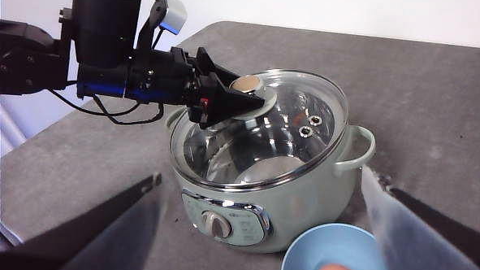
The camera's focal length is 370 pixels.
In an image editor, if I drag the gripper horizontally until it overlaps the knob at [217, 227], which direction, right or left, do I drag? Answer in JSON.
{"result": "left"}
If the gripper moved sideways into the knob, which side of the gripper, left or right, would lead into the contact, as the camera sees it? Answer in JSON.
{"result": "left"}
